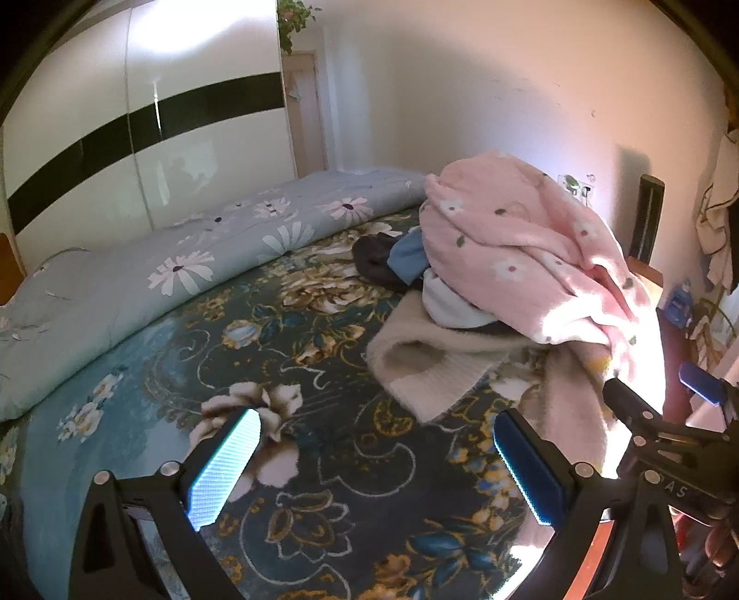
(1) Pixel (139, 266) is how far from the camera?
A) 1.105m B) 1.864m C) 0.388m D) 0.655m
Solution: D
(2) Depth reading at pixel (327, 510)?
A) 0.116m B) 0.205m
Solution: B
(3) Find the distance between pixel (293, 356) and the camera.
A) 0.368m B) 0.215m C) 0.629m
Solution: A
(4) How much is the distance from pixel (428, 493) to pixel (139, 266)?
A) 0.547m B) 0.961m
Solution: B
